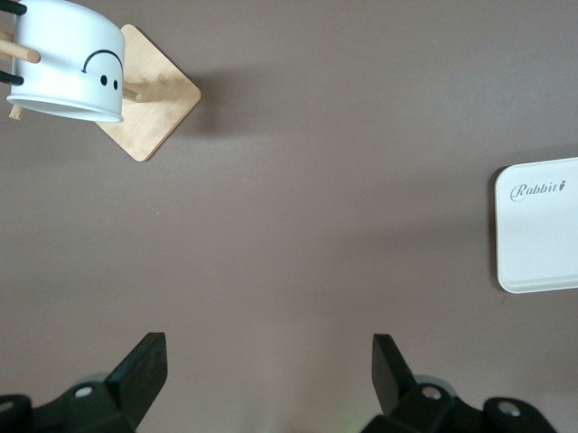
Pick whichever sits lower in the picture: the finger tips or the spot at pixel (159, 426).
the spot at pixel (159, 426)

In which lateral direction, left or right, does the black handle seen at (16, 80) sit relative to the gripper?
left

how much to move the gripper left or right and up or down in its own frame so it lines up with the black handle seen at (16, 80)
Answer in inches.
9 to the left and 7 up

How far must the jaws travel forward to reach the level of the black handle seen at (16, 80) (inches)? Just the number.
6

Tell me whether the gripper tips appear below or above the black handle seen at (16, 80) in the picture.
below

